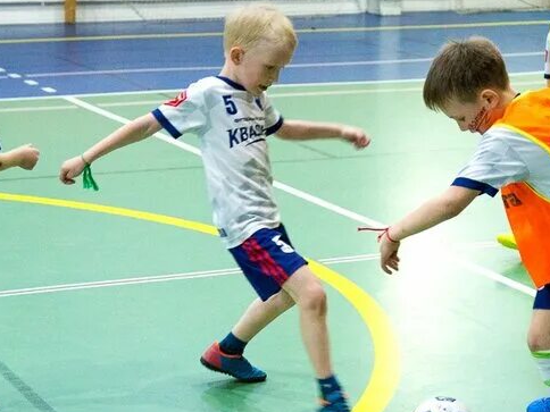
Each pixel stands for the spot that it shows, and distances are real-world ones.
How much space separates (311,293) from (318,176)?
15.4ft

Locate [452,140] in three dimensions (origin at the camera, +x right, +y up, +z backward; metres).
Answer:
(1.46, 0.54, -10.95)

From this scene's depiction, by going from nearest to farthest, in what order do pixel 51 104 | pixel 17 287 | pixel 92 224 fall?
pixel 17 287 < pixel 92 224 < pixel 51 104

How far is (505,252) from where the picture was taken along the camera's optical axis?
7.65 m

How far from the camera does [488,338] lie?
610cm

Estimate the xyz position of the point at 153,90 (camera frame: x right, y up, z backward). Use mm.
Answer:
(-1202, 1157, -13570)

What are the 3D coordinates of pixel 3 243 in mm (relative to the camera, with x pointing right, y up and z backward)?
(-1534, -214, -7797)

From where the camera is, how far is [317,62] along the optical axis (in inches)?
618

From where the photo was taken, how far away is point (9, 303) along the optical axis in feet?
21.9

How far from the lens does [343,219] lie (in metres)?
8.36

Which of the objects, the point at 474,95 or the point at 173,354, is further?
the point at 173,354

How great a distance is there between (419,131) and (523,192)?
692 cm

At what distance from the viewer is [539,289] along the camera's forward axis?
4508 millimetres

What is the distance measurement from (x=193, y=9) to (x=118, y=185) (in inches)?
460

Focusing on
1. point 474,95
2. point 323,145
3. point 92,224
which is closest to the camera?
point 474,95

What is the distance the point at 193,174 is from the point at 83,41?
27.9 ft

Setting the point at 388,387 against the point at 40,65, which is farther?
the point at 40,65

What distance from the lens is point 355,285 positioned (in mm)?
6985

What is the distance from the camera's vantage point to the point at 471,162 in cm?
434

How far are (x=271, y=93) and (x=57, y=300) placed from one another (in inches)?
266

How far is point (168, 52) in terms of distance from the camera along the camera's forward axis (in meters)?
16.6

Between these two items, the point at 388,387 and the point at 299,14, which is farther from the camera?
the point at 299,14

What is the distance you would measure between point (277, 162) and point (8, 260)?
3086 millimetres
